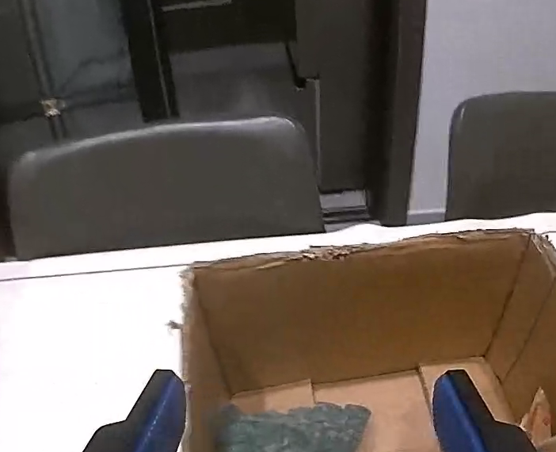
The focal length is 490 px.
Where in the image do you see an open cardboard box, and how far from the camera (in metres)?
(553, 302), 0.278 metres

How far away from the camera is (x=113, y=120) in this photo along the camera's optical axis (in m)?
1.445

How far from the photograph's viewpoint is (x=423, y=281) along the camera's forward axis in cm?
31.0

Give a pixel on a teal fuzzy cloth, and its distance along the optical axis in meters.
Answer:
(287, 446), 0.270 meters

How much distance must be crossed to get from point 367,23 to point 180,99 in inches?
60.21

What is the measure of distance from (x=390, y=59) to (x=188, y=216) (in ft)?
3.262

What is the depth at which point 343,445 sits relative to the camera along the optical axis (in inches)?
11.28

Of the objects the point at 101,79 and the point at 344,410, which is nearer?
the point at 344,410

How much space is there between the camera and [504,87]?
4.246ft

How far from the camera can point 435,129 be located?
1.387 m

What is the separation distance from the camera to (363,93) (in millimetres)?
1560

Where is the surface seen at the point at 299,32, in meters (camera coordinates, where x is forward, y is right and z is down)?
(1.431, 0.061, -0.602)

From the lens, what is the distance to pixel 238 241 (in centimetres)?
53.8

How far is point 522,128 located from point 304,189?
29.7cm

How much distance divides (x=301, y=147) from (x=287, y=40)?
2.782 metres

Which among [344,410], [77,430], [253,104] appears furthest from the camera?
[253,104]

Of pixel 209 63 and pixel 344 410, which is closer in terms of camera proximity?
pixel 344 410

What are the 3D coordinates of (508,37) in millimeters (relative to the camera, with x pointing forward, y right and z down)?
(1198, 640, -544)

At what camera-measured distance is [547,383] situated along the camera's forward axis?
28.4 cm
